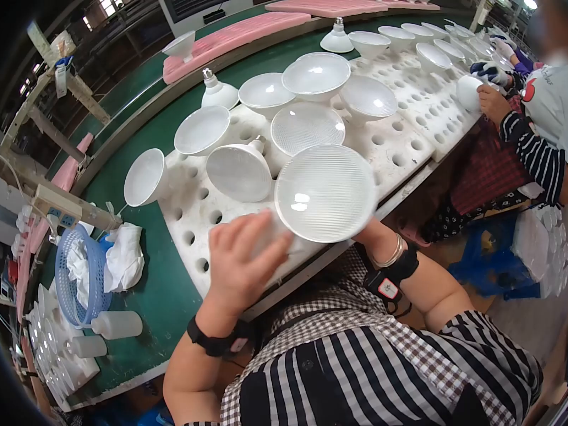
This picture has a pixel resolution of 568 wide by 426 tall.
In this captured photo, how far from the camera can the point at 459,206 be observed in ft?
1.819

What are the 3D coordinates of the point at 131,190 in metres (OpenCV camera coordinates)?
(-0.293, -0.041, 0.340)

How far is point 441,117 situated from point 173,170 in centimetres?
65.0

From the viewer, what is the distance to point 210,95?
0.488m

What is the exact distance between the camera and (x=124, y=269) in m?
0.369

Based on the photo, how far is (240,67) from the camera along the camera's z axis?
1.932ft

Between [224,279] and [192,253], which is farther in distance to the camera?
[192,253]

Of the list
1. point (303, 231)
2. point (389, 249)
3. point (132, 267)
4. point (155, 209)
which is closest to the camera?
point (303, 231)

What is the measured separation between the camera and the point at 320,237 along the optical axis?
23.9 cm

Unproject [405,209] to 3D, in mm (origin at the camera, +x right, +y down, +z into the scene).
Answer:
(704, -21, 1126)

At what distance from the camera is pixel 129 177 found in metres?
0.352

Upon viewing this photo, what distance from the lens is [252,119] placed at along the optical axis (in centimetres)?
45.1

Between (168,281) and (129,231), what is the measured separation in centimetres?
15.0

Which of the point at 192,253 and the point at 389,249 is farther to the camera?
the point at 192,253

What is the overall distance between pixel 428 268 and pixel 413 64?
61.6 centimetres

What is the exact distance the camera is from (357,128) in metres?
0.417

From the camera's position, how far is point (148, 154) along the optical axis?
1.154 ft

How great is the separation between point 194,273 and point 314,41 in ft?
2.643

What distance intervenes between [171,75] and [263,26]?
341 millimetres

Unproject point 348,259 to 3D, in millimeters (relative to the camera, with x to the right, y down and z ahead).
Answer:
(174, 127, 567)

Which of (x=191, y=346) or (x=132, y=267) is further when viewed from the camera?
(x=132, y=267)

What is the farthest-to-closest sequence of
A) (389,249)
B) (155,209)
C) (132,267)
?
(155,209) → (132,267) → (389,249)

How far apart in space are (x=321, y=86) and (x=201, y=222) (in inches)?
12.86
